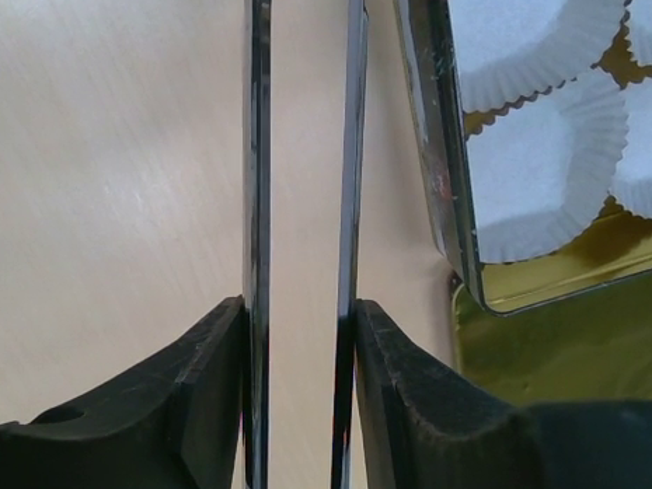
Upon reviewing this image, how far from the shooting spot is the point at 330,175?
0.251 meters

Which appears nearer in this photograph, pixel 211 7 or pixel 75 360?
pixel 211 7

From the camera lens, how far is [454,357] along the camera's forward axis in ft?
1.039

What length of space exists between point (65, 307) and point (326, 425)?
0.162 metres

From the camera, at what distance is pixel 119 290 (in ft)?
0.856

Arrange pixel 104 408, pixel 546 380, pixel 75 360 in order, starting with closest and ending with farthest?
1. pixel 104 408
2. pixel 75 360
3. pixel 546 380

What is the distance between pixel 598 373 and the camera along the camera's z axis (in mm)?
342

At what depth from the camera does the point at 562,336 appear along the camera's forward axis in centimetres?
32.2

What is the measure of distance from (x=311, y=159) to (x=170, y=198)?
6.5 centimetres

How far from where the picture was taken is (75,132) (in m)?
0.222

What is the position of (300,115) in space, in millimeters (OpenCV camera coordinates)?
(-11, -55, 235)

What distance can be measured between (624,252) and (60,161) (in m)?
0.256

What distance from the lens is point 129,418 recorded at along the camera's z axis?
70 mm

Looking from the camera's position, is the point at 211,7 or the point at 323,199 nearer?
the point at 211,7

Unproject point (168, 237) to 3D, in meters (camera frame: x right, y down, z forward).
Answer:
(-0.072, -0.003, 0.252)

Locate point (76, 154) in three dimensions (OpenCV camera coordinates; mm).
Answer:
(-104, -37, 227)

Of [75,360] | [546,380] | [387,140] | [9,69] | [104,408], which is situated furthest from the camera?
[546,380]

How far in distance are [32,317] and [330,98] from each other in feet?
0.571

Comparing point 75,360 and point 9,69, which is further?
point 75,360

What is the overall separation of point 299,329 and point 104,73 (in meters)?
0.154

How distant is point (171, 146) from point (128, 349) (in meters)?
0.111

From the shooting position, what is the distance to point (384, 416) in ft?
0.275

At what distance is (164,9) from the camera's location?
20.7 centimetres
